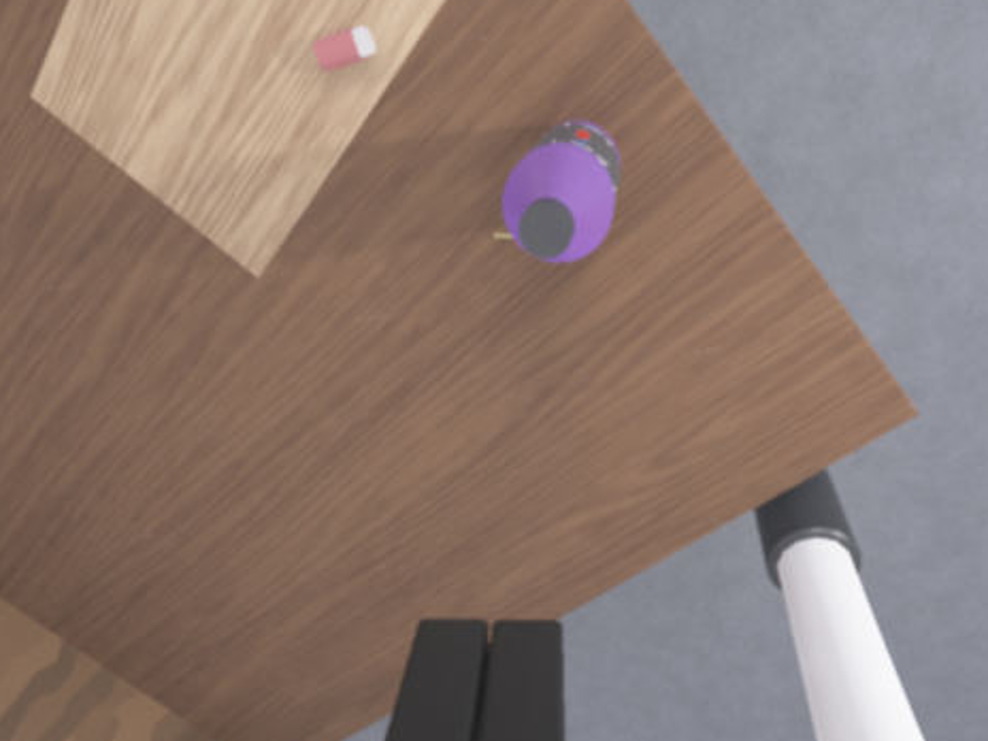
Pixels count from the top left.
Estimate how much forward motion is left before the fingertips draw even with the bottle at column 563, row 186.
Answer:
0.315 m
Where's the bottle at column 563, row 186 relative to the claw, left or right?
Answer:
right
